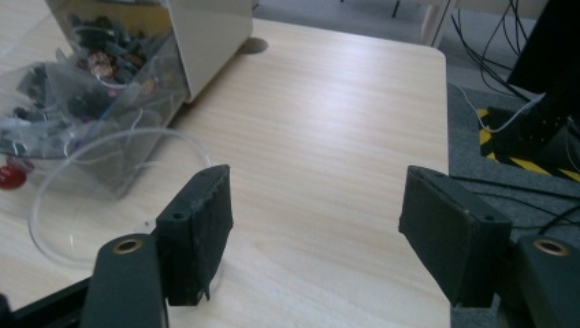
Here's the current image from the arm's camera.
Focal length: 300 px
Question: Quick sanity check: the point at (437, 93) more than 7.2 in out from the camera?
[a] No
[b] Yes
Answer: [b]

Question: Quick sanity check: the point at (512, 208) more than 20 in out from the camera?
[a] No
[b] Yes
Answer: [b]

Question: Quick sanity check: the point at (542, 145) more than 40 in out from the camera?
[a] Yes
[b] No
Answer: [a]

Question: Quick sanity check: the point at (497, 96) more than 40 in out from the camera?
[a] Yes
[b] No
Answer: [a]

